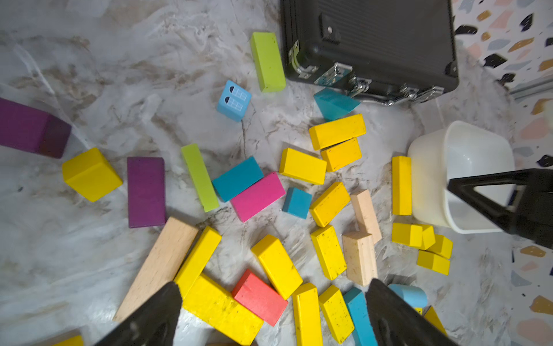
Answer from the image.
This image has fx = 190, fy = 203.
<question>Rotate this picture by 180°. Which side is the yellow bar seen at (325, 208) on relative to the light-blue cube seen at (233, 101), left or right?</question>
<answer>Left</answer>
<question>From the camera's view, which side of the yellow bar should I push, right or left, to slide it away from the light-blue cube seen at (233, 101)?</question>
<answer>Left</answer>
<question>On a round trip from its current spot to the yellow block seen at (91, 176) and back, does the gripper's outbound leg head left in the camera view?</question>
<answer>Yes</answer>
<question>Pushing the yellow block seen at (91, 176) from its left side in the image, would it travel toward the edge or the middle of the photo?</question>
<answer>The middle</answer>
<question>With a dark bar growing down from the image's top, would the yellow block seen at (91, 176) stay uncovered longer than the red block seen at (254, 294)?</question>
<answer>No</answer>
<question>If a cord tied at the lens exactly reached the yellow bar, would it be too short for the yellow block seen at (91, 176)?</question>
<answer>No</answer>
